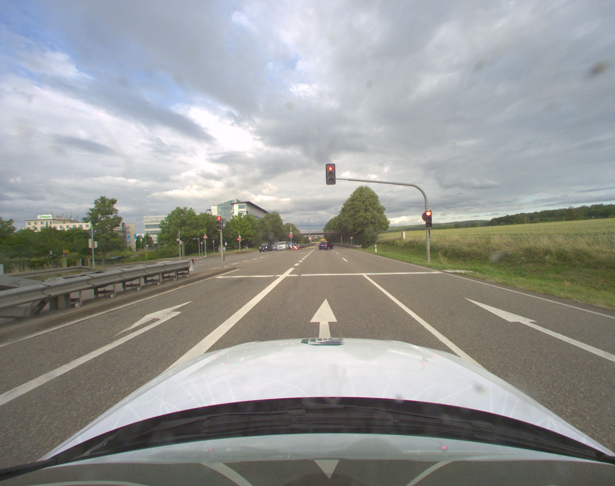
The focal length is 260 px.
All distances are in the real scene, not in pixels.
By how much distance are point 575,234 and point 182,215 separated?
206 feet

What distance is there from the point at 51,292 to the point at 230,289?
13.7 feet

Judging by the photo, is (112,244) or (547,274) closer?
(547,274)

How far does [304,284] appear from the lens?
30.0ft

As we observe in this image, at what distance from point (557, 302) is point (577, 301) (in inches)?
17.0

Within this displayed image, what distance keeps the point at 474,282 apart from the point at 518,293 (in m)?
1.94

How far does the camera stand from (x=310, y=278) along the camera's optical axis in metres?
10.7

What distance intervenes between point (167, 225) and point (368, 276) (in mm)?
55826

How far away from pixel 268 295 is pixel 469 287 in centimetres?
612

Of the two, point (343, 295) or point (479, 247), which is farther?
point (479, 247)

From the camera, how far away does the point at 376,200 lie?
58020 mm

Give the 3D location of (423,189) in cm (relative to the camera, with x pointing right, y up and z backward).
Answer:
(776, 351, -1680)

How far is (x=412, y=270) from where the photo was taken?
41.7 ft

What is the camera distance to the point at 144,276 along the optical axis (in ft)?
28.3

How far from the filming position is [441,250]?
2093 centimetres

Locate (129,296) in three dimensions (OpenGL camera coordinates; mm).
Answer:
(-4908, -1461, -7409)

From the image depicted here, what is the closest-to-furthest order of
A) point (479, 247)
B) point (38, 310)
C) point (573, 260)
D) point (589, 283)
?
point (38, 310)
point (589, 283)
point (573, 260)
point (479, 247)

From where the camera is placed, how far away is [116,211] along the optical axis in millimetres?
53792

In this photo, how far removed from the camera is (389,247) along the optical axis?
38683 millimetres

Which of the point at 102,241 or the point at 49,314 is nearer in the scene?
the point at 49,314

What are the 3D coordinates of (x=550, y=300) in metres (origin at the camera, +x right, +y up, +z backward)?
(5.78, -1.35, -5.88)

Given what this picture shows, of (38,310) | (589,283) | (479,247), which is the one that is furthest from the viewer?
(479,247)

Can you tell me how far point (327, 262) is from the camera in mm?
18717
